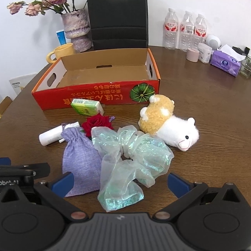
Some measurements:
**Question:** Okay, the plush alpaca at (169, 123) versus the black chair at (119, 23): which one's closer to the camera? Return JSON.
**Answer:** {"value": "plush alpaca"}

**Question:** Would you say pixel (0, 175) is behind the purple drawstring pouch at (80, 160), depth-wise, from the camera's view? Return JSON.
**Answer:** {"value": false}

**Question:** How much further from the camera does the tissue pack at (225, 61) appear to be than the green packet at (86, 107) (centimetres)? Return JSON.
**Answer:** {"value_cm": 16.6}

**Question:** Next: the white bottle at (49, 137) or the pale green organza scrunchie at (131, 160), which is closer to the camera? Return JSON.
**Answer:** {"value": "pale green organza scrunchie"}

**Question:** Find which of the purple vase at (77, 28) and pixel (156, 183) lies farther from the camera. Return JSON.
**Answer:** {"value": "purple vase at (77, 28)"}

**Question:** Give the depth of pixel (131, 104) relative to the camera. In centimetres, please. Return JSON.
**Answer:** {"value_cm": 36.1}

**Question:** How far does the camera sit from pixel (71, 51) (centimetres)? Return JSON.
**Answer:** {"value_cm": 56.8}

**Question:** 20 cm: is pixel (119, 28) farther than that from the camera? Return JSON.
**Answer:** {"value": true}

